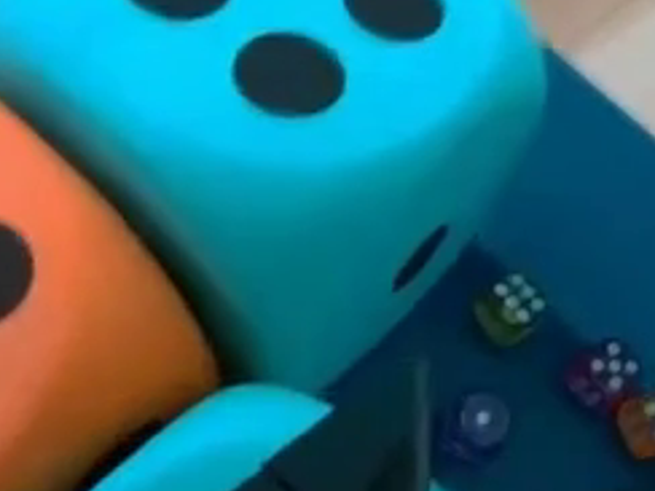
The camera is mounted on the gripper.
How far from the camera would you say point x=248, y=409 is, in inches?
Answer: 5.0 inches
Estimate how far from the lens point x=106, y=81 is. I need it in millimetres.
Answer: 138 millimetres
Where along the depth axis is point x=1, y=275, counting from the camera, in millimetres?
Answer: 128 millimetres
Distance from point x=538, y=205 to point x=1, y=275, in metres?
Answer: 0.117 metres
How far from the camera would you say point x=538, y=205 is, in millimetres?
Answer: 197 millimetres
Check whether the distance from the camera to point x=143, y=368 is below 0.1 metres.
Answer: no
